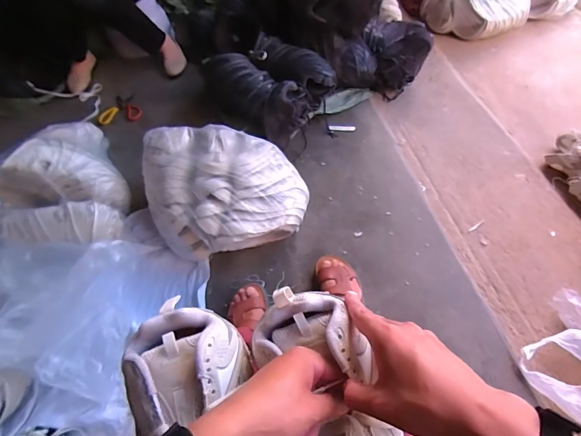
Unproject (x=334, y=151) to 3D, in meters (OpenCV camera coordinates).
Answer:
(0.146, -0.219, 1.167)

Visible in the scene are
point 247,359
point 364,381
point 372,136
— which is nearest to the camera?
point 364,381

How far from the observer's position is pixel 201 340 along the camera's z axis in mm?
366

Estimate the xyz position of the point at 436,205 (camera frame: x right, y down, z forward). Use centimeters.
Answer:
(43.0, -3.6, 102.4)

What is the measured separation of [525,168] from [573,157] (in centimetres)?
12.5

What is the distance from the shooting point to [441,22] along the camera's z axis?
140.3 centimetres

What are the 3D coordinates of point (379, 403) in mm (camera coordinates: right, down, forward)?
(72, 149, 283)

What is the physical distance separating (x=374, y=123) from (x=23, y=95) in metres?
1.23

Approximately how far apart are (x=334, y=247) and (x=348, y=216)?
0.362 feet

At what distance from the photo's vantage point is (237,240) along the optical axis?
0.89 meters

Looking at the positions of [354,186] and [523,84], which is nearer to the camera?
[354,186]

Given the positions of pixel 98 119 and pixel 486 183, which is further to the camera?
pixel 98 119

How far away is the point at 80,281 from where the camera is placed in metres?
0.79

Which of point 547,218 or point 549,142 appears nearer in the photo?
point 547,218

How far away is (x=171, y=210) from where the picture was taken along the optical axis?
93.2 centimetres

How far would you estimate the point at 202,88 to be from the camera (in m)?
1.30

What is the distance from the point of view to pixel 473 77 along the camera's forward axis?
1.34 m

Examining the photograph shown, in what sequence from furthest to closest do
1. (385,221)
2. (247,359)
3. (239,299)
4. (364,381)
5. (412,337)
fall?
(385,221) → (239,299) → (247,359) → (364,381) → (412,337)

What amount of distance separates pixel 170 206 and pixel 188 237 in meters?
0.09

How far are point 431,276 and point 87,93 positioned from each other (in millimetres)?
1349

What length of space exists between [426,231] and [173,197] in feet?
2.22

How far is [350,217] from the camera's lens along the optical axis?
1030mm

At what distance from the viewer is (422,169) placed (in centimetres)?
109.1
